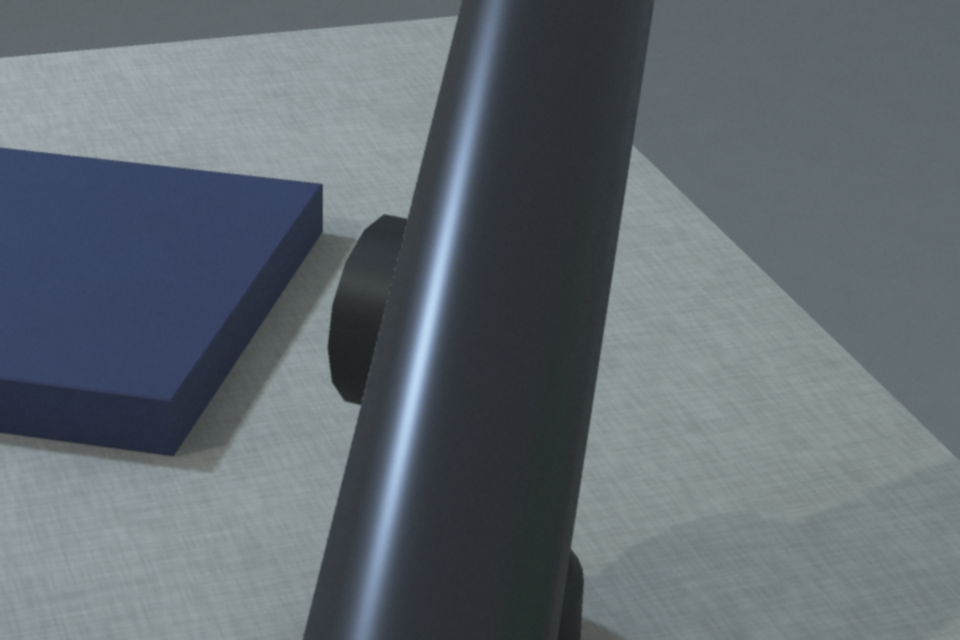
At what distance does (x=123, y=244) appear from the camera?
3.378 ft

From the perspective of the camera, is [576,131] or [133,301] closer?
[576,131]

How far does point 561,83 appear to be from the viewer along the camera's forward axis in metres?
0.539

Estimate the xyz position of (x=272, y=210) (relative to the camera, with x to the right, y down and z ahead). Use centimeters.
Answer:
(-9.6, -5.1, 106.7)

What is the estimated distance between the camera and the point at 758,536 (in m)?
0.876

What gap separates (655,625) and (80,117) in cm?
53.9

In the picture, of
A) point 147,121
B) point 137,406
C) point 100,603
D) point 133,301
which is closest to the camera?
point 100,603

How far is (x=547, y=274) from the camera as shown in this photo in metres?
0.496

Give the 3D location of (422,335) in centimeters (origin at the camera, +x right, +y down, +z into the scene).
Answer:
(-1.2, 0.3, 48.2)

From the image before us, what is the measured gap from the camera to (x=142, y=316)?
3.173ft

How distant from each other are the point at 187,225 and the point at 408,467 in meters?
0.611

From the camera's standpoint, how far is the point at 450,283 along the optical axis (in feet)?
1.611

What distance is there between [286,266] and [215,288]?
63 mm

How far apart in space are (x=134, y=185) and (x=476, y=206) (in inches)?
23.79

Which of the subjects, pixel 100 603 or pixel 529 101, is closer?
pixel 529 101

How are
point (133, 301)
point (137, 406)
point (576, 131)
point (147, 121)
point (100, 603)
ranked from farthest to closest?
point (147, 121), point (133, 301), point (137, 406), point (100, 603), point (576, 131)

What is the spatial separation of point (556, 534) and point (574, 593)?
0.326 metres

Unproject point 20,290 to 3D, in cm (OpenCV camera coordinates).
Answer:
(-19.7, -1.3, 98.6)

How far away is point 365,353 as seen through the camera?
730 millimetres

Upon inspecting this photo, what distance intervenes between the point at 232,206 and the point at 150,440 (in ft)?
0.607

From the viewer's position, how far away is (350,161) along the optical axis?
118.7 cm

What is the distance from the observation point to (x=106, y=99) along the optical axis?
125.4 cm

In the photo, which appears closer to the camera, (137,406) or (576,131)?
(576,131)
